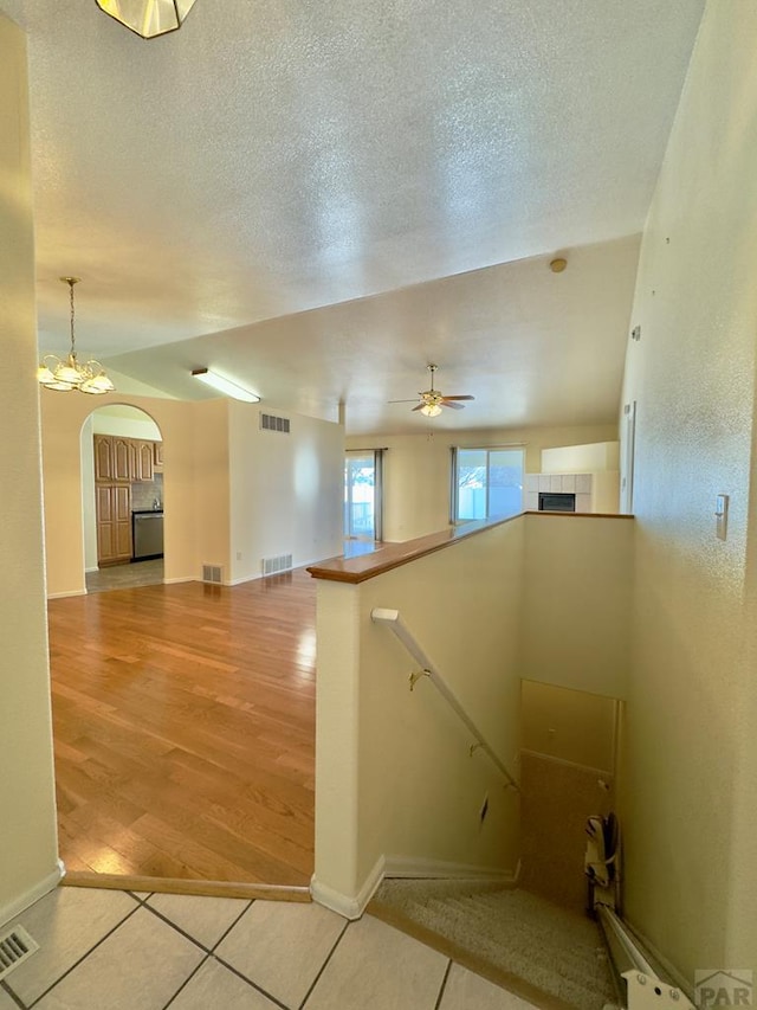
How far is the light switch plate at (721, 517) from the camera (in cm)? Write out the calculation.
Edge pixels: (722, 493), (719, 539)
True size ≈ 12.9 cm
Size in the image = √((722 − 719)² + (539 − 493)²) = 46 px
Focal length ≈ 420 px
Depth = focal length × true size / size in the image = 420 × 12.9 / 46 = 117.8 cm
